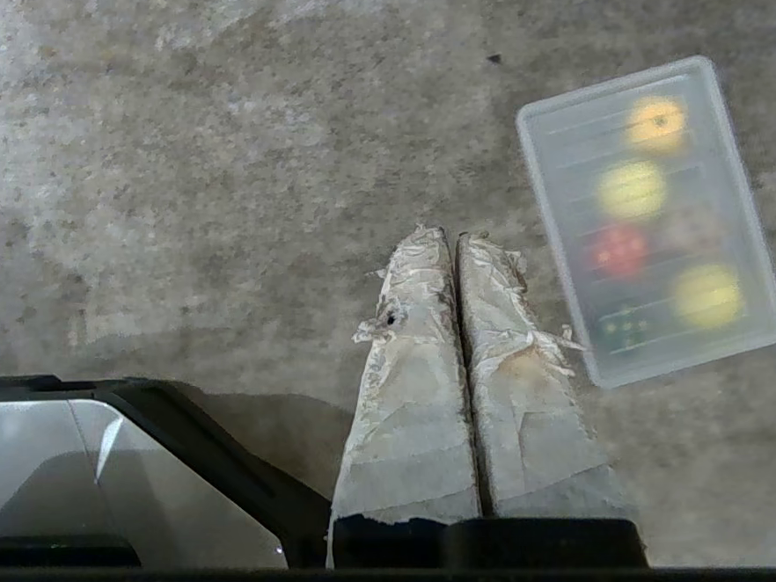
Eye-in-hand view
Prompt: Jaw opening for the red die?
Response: Probably around 52 mm.

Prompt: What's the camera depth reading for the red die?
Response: That's 545 mm.

